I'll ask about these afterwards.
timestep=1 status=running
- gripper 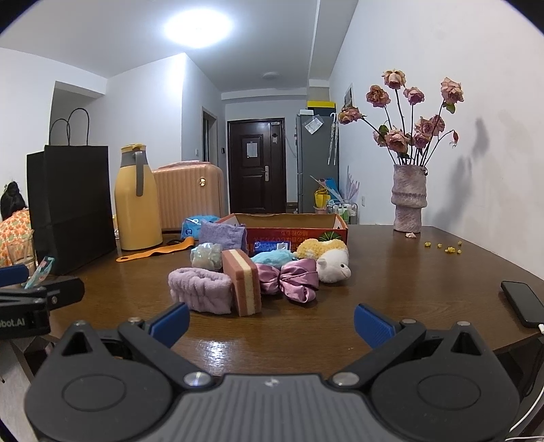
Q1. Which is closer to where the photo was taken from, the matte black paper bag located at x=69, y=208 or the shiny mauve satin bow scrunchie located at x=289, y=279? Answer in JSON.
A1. {"result": "shiny mauve satin bow scrunchie"}

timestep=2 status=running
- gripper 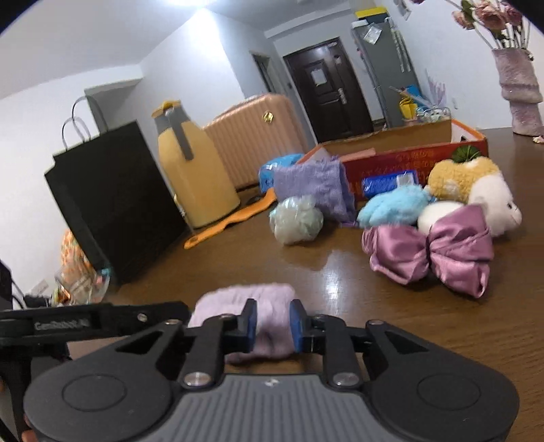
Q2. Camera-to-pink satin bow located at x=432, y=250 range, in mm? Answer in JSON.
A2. {"result_mm": 171}

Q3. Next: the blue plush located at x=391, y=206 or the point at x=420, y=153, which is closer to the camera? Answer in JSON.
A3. {"result": "blue plush located at x=391, y=206"}

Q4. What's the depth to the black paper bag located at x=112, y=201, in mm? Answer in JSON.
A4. {"result_mm": 464}

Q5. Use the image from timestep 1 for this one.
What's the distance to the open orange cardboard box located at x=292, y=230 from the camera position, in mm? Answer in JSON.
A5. {"result_mm": 553}

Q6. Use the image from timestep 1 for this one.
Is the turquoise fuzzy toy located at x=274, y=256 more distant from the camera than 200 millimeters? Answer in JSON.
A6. {"result": true}

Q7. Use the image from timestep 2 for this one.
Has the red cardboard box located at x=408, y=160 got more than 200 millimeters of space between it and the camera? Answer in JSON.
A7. {"result": true}

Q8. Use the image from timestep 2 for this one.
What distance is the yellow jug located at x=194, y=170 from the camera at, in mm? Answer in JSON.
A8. {"result_mm": 527}

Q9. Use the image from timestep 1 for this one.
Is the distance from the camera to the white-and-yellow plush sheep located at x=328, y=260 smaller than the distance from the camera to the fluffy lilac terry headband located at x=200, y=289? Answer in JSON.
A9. {"result": false}

